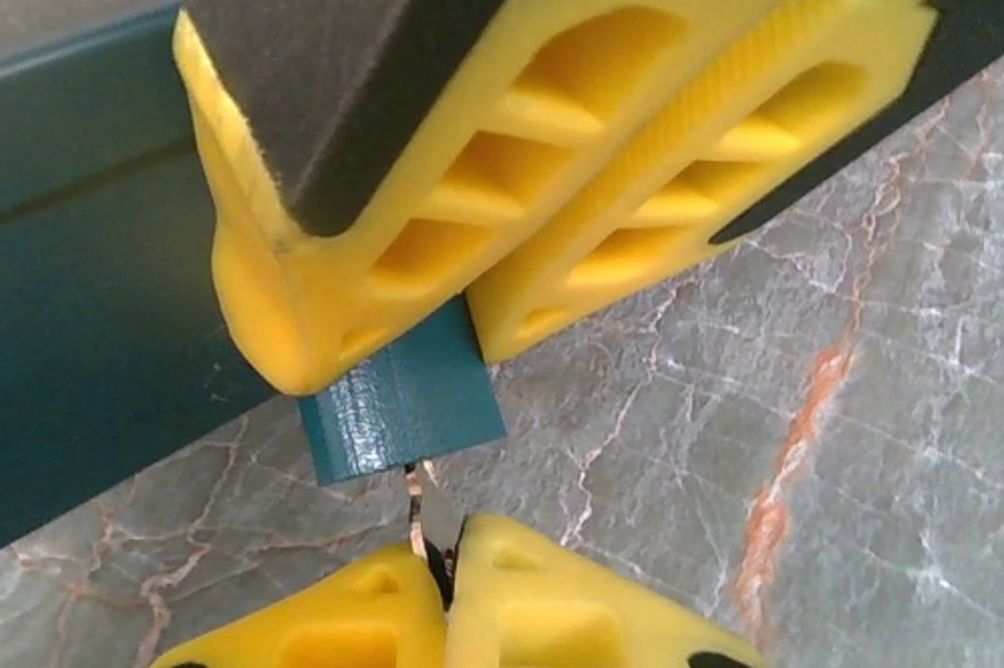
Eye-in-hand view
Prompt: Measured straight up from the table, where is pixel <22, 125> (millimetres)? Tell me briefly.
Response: It's 94mm up.

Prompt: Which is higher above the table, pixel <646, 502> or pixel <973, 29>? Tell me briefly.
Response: Pixel <973, 29> is higher.

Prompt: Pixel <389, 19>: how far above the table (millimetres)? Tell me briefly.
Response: Its height is 113mm.

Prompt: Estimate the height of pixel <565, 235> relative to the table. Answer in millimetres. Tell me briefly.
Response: It's 78mm up.

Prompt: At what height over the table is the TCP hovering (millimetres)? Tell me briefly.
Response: The tips are 45mm up.

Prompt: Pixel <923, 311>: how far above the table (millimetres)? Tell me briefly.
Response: It's 0mm up.

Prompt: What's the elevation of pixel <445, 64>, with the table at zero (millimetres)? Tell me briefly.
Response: It's 109mm up.

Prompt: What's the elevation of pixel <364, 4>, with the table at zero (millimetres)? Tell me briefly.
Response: It's 113mm up.

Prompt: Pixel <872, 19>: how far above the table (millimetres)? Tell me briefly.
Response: Its height is 100mm.

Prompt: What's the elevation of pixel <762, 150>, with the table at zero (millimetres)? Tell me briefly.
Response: Its height is 85mm.

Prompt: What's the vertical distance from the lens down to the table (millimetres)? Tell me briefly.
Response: It's 141mm up.

